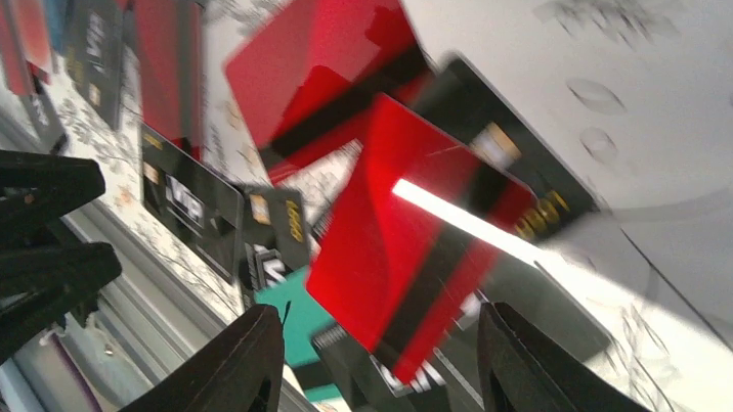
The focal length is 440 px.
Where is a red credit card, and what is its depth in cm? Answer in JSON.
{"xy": [427, 202], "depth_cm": 13.2}
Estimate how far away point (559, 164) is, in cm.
10.7
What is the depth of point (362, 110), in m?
0.139
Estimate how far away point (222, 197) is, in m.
0.199
